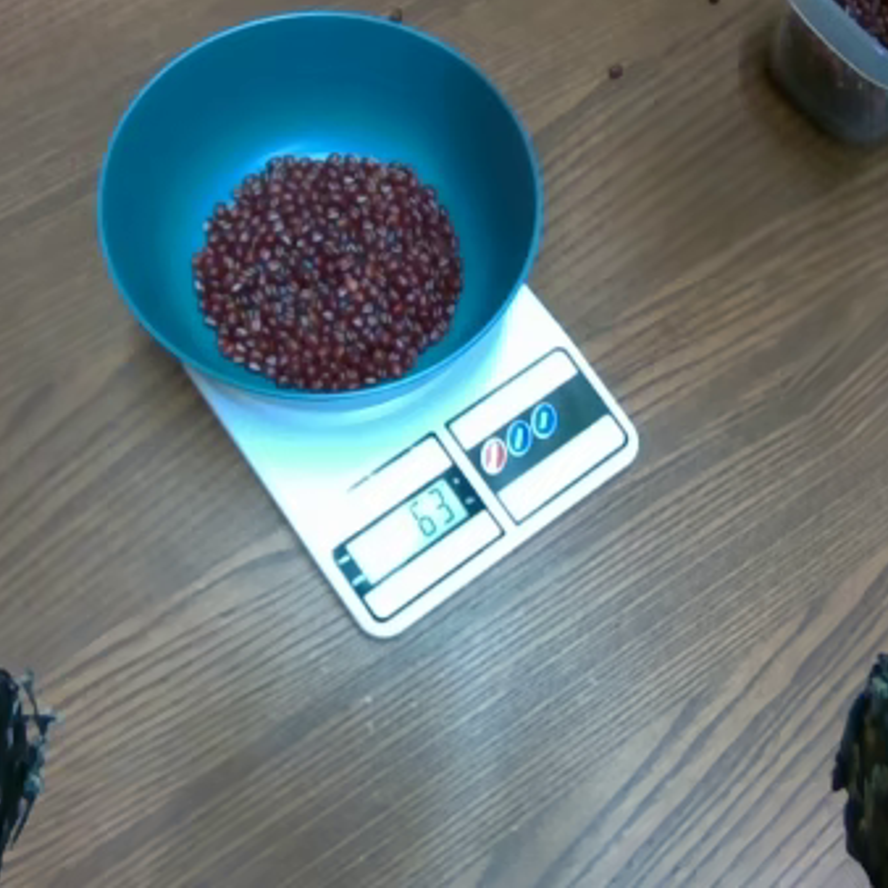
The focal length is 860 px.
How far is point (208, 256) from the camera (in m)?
0.371
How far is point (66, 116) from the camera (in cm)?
44.4
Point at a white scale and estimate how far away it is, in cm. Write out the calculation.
Location: (419, 482)
Endpoints: (285, 513), (560, 329)
Apparent span = √((560 − 285)² + (513 − 329)²) = 331 px
Physical span ≈ 15.1 cm
Distance = focal length × physical span / apparent span = 860 × 15.1 / 331 = 39.2 cm
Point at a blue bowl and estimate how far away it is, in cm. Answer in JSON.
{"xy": [319, 82], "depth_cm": 37.2}
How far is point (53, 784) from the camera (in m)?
0.346
